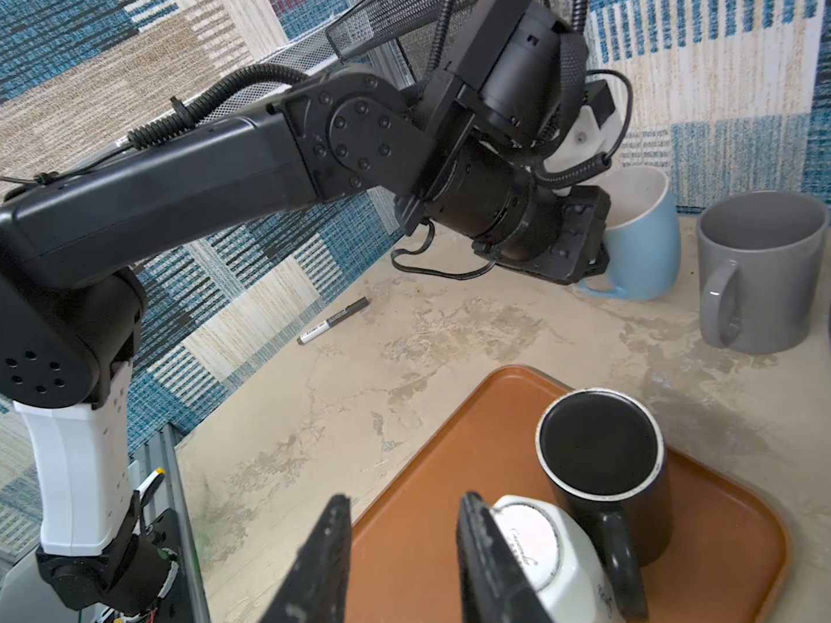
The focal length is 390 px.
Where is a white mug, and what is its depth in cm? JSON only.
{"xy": [548, 540], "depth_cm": 22.2}
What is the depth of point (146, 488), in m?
0.60
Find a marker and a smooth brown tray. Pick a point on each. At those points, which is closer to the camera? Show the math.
Marker: at (355, 308), depth ≈ 71.7 cm
Smooth brown tray: at (714, 579), depth ≈ 26.3 cm
Comparison: 26.3 < 71.7
Closer to the camera: smooth brown tray
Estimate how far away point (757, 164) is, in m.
0.46
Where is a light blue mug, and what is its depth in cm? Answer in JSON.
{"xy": [641, 234], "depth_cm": 33.0}
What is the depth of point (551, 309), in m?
0.51
